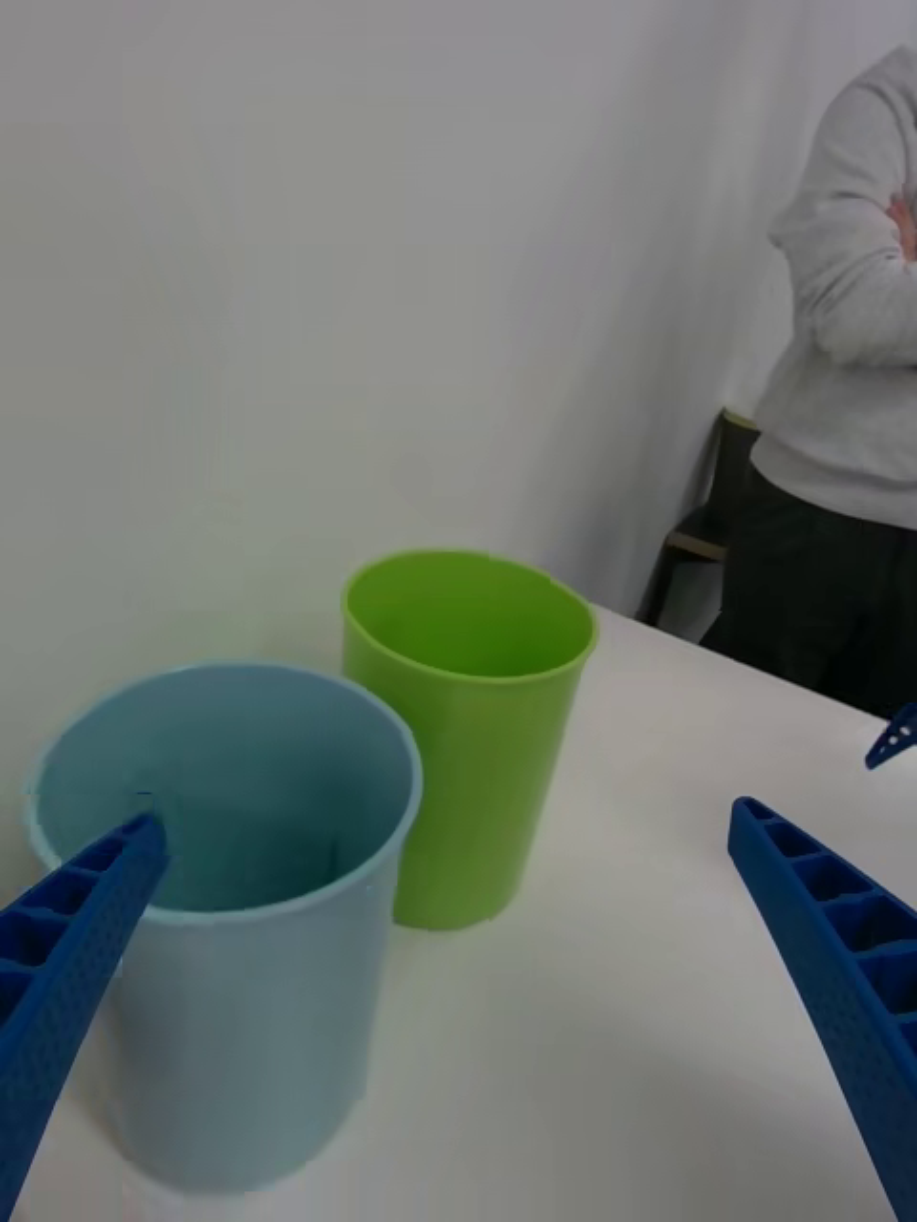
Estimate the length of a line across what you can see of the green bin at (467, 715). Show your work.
Physical span ~ 26.6 cm
Opposite edges: (469, 552), (469, 925)
Apparent span = 925 - 552 = 373 px
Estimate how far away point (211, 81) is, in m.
0.389
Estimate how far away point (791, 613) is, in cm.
109.2
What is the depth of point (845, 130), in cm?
84.6
